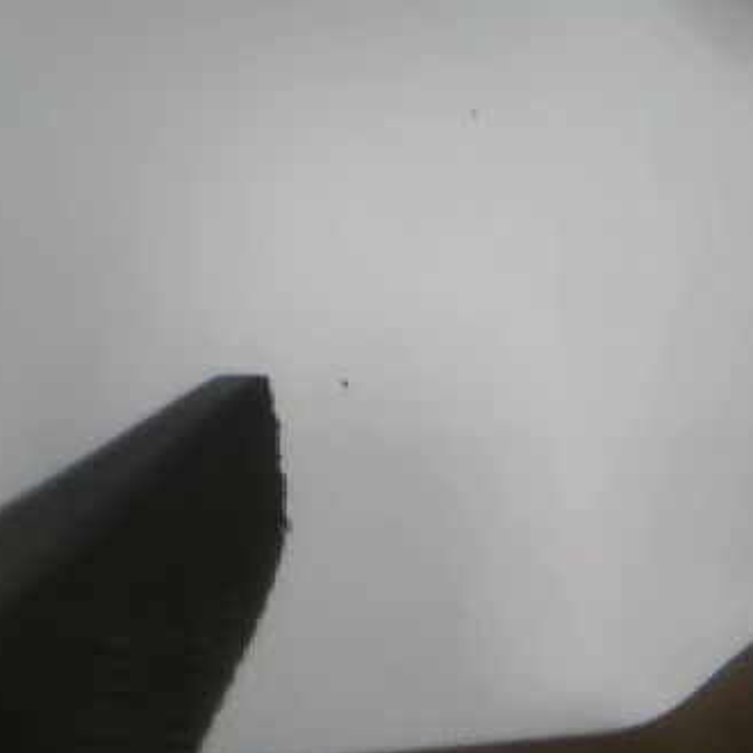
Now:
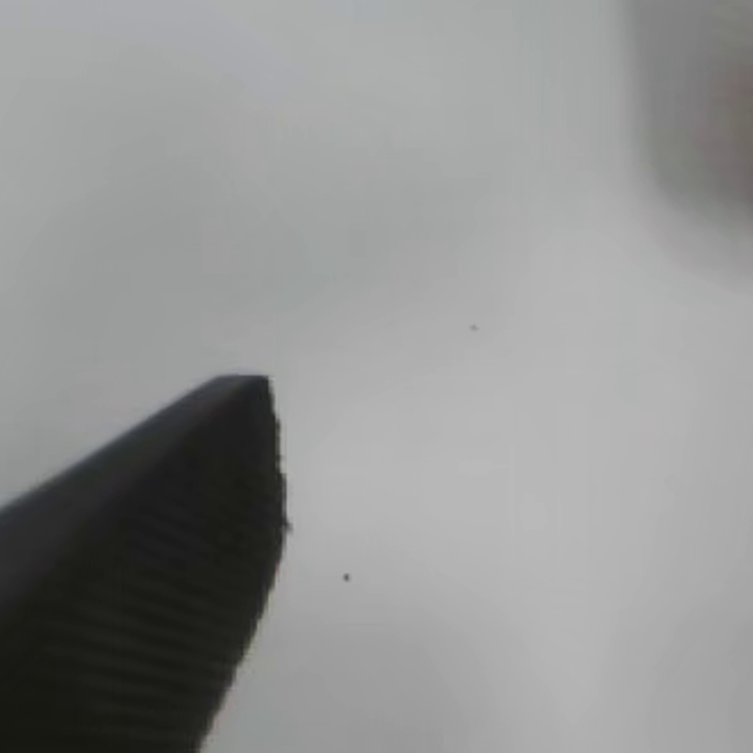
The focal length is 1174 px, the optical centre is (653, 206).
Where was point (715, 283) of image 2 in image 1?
[744, 58]
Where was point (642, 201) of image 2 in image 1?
out of view
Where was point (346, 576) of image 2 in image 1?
[345, 383]
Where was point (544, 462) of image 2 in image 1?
[553, 260]
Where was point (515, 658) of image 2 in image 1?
[522, 466]
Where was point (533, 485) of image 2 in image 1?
[541, 284]
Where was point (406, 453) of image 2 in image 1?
[403, 247]
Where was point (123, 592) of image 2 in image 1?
on the gripper
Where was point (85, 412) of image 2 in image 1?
[53, 195]
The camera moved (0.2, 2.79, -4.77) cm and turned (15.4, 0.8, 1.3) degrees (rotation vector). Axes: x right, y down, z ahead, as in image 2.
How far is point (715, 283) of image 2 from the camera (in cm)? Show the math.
In image 1: (744, 58)
Lens distortion: small
Corrected for the turn = (744, 58) rotated by (-15.4, -0.8, -1.3) degrees = (728, 374)
Shift in y = 374 - 283 = 91 px
Pixels from centre = 374 - 206 = 168 px
Depth = (focal length * move down - pixels from centre * move ahead) / shift = (1174 * 2.79 - 168 * (-4.77)) / 91 = (3275.46 - (-801.36)) / 91 = 4076.82 / 91 = 44.8 cm
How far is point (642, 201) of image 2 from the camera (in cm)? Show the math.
In image 1: out of view, so can't triangulate
Estimated depth: about 47.0 cm
